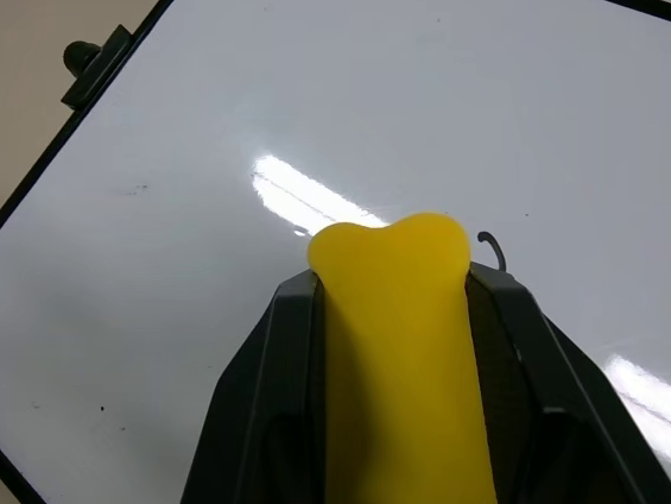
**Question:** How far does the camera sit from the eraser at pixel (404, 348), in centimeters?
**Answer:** 8.6 centimeters.

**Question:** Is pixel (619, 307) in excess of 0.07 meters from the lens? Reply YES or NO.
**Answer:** YES.

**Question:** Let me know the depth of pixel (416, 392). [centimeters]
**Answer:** 8.4 centimeters.

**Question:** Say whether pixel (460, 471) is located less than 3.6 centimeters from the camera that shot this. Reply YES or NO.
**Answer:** NO.

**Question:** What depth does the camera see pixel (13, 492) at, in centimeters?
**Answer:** 12.6 centimeters.

